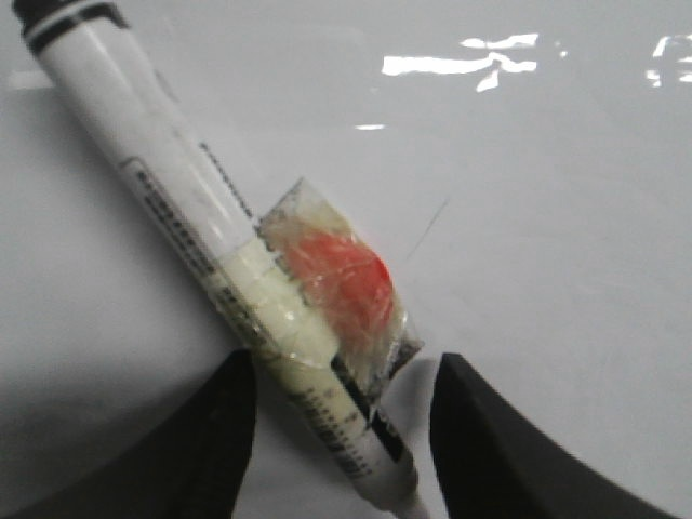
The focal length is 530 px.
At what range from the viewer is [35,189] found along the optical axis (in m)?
0.110

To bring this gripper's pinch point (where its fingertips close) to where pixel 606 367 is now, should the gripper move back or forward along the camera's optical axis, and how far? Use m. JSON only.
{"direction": "forward", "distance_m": 0.019}

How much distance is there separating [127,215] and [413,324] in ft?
0.220

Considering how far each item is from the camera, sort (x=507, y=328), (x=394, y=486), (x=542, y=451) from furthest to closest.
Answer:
(x=507, y=328) → (x=394, y=486) → (x=542, y=451)

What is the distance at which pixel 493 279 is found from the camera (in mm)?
124

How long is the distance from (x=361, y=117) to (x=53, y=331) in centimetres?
8.3

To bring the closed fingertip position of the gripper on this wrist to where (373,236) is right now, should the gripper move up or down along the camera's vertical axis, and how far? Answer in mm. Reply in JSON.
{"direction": "up", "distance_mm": 33}

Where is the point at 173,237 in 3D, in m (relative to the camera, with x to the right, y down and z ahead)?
(-0.030, 0.000, 0.092)

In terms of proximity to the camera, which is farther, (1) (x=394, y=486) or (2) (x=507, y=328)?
(2) (x=507, y=328)

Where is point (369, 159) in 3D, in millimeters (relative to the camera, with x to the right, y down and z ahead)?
(5, -17, 112)

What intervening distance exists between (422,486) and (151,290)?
0.086 m

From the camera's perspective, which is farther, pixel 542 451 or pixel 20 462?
pixel 20 462

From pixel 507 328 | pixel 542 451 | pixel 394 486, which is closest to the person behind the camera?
pixel 542 451

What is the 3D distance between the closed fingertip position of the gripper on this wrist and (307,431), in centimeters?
2.2

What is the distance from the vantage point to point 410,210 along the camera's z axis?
0.383ft

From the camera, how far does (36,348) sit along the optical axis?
0.121 m

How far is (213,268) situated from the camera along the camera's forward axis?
93 millimetres

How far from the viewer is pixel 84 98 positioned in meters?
0.084

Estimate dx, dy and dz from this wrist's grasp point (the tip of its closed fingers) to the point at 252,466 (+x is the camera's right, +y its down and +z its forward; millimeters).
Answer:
(-23, 23, 16)

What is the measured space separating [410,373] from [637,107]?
0.078m

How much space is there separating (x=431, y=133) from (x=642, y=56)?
46mm

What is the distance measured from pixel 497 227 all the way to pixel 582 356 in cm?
4.2

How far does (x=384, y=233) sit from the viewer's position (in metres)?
0.117

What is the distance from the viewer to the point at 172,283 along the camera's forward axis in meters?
0.118

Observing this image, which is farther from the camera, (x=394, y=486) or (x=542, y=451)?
(x=394, y=486)

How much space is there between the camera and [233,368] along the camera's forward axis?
0.101 meters

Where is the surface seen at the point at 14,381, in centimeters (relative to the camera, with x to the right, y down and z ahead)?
(-7.6, 3.3, 12.2)
